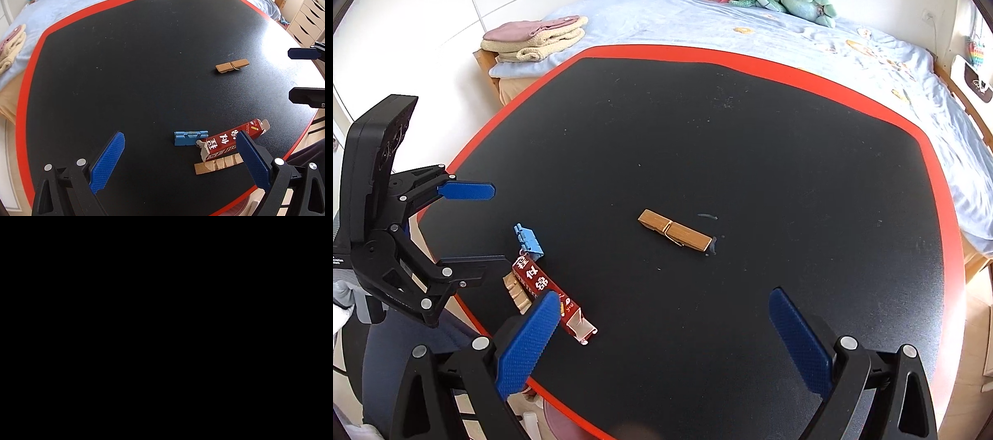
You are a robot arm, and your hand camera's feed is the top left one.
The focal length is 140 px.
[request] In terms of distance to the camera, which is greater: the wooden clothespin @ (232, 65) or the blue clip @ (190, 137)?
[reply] wooden clothespin
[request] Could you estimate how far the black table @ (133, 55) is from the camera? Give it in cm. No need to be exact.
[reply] 19
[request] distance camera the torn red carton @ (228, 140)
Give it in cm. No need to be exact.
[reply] 13
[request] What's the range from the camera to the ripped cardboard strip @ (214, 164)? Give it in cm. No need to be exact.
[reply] 13
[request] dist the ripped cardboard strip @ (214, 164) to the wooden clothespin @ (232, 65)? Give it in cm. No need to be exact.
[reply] 14
